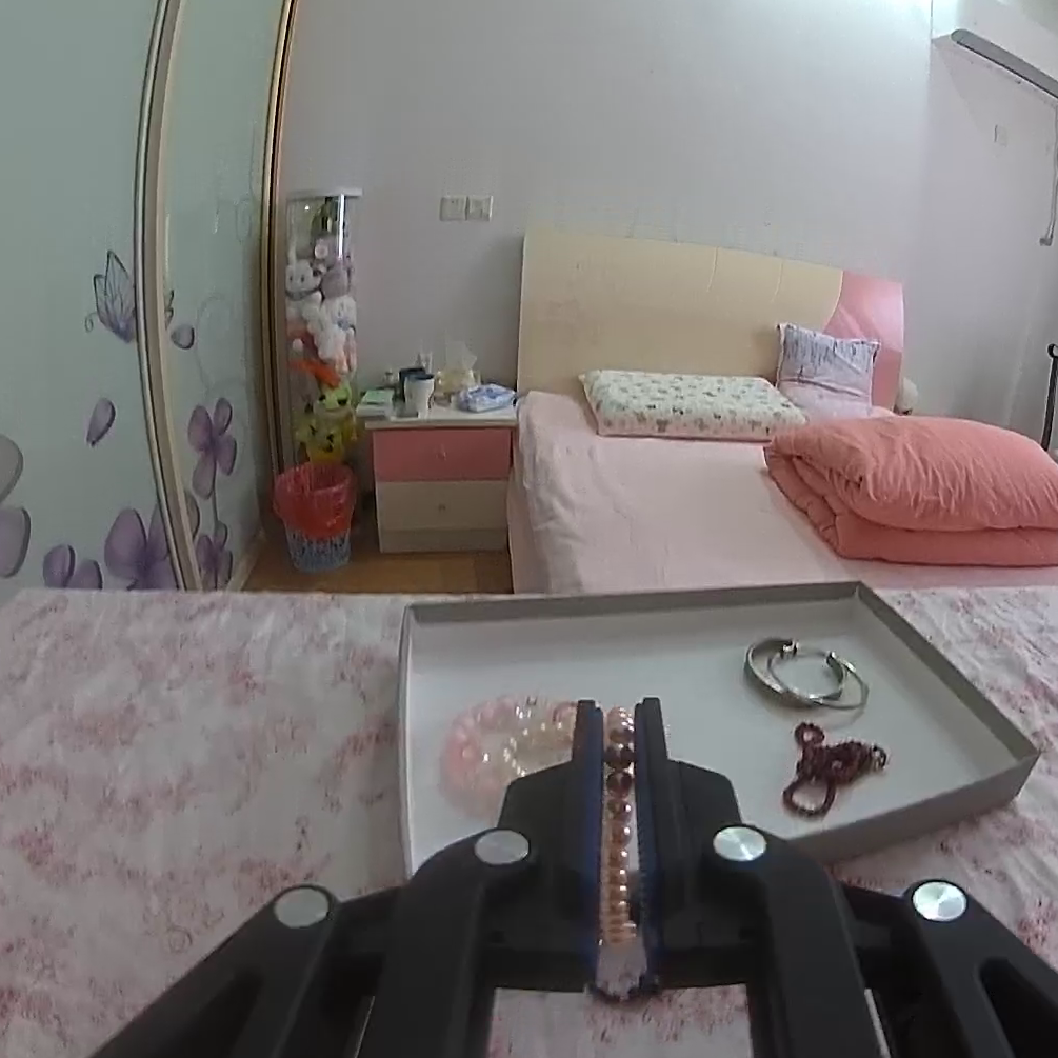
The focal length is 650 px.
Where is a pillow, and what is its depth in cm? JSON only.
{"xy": [690, 403], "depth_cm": 189.3}
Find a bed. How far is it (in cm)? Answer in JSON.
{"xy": [674, 508], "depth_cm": 142.2}
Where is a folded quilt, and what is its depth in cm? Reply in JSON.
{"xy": [926, 493], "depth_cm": 120.6}
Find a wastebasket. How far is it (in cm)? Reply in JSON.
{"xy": [316, 514], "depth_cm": 178.3}
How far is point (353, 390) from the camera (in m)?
1.962
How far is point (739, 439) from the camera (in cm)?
189.7
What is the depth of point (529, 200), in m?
1.928
